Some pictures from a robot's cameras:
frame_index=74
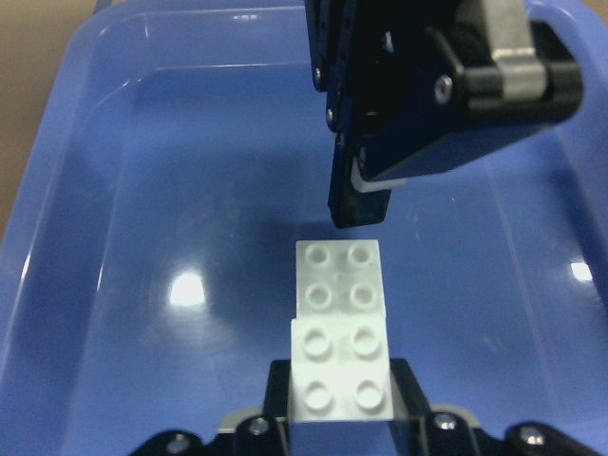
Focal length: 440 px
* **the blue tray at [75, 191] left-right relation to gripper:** Left
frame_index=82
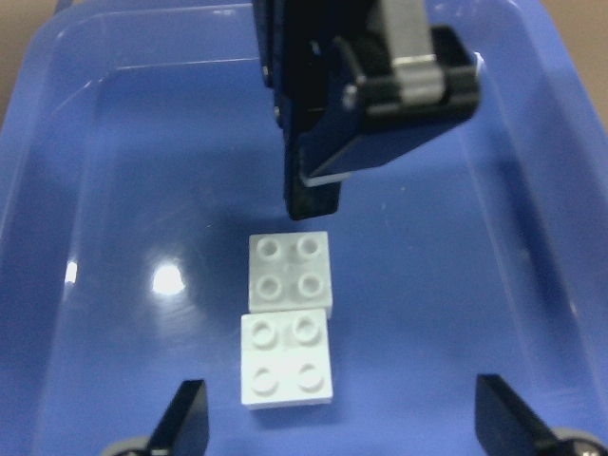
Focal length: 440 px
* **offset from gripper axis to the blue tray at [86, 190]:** Left 120 mm, up 71 mm
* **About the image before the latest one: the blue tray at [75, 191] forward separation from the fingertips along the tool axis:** 30 mm
